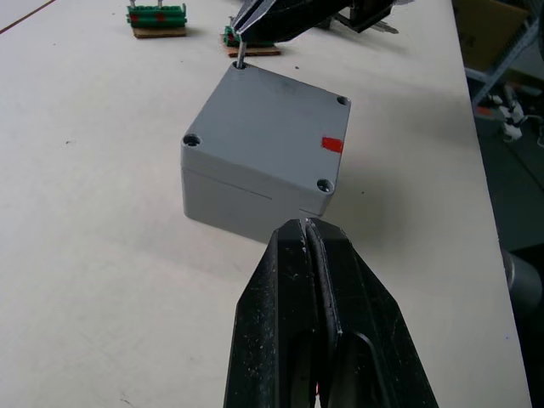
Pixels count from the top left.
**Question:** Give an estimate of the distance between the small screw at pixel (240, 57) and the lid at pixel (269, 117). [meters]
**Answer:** 0.044

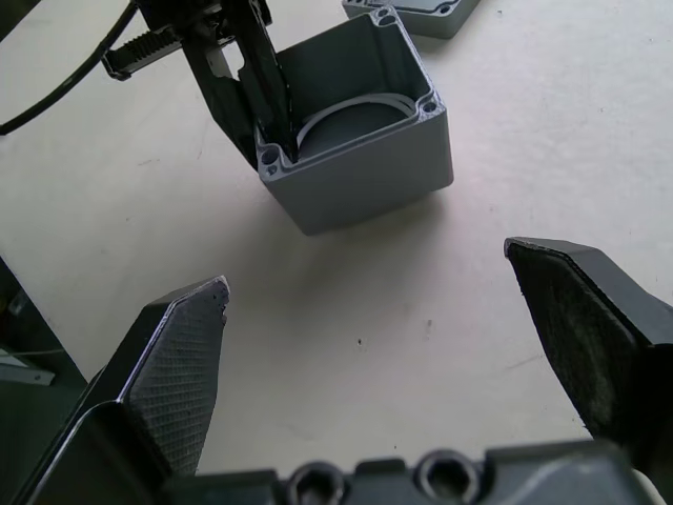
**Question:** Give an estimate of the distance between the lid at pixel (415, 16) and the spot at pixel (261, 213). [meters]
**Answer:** 0.137

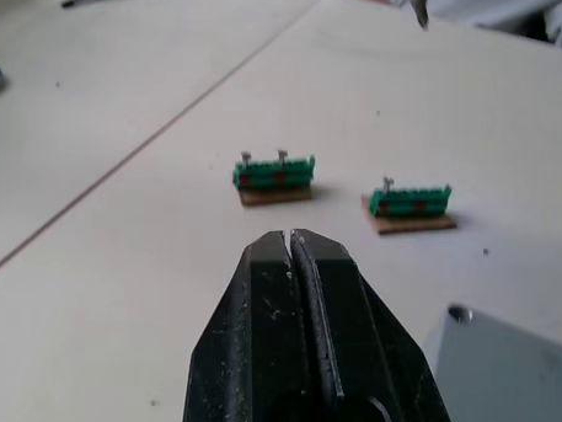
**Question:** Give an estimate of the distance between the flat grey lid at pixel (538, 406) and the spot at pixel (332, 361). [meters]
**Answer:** 0.113

